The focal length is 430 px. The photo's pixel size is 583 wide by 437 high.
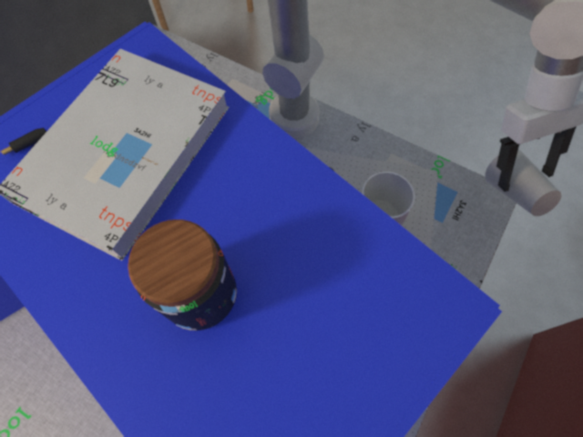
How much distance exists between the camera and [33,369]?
70.3 cm

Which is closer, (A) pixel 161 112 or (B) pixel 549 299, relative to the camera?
(A) pixel 161 112

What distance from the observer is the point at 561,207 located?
1494 mm

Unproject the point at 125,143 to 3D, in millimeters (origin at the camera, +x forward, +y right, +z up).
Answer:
(426, -164, 74)

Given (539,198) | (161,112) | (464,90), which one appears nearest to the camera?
(161,112)

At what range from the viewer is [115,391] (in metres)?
0.356

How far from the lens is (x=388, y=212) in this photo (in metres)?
0.804

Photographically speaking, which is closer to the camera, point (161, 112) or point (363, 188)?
point (161, 112)

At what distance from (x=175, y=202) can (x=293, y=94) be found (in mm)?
404

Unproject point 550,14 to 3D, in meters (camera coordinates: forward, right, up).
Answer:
(0.498, 0.298, 0.235)

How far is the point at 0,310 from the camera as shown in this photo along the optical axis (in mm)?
710

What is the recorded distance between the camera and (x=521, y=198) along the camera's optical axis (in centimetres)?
68.6

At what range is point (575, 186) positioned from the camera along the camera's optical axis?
152.6cm

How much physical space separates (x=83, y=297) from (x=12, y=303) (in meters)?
0.430

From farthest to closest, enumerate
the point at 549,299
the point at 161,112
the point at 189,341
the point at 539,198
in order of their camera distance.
the point at 549,299 > the point at 539,198 > the point at 161,112 > the point at 189,341

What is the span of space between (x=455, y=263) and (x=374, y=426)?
487 millimetres

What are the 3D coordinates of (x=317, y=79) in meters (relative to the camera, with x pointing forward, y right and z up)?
(1.743, 0.105, 0.560)

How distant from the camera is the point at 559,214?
58.36 inches

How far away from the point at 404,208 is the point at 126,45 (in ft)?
1.664

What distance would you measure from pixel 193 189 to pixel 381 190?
0.437 meters

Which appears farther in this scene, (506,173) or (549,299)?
(549,299)

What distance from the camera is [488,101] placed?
168.5cm

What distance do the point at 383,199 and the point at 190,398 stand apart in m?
0.556
